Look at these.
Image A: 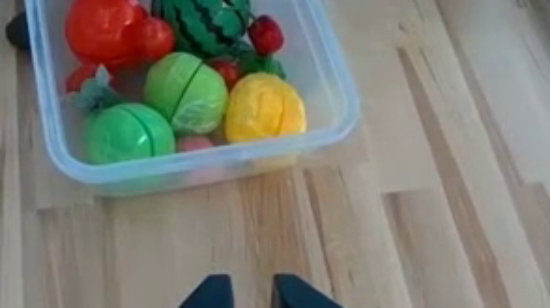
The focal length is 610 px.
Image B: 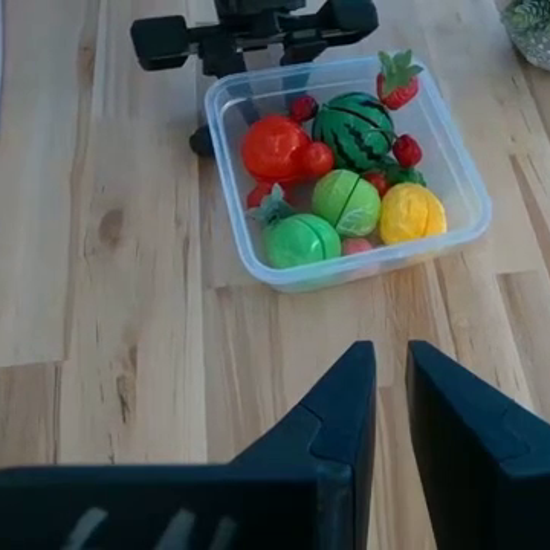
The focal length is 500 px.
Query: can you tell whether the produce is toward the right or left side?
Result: right
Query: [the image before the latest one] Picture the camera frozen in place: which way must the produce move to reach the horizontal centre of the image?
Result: right
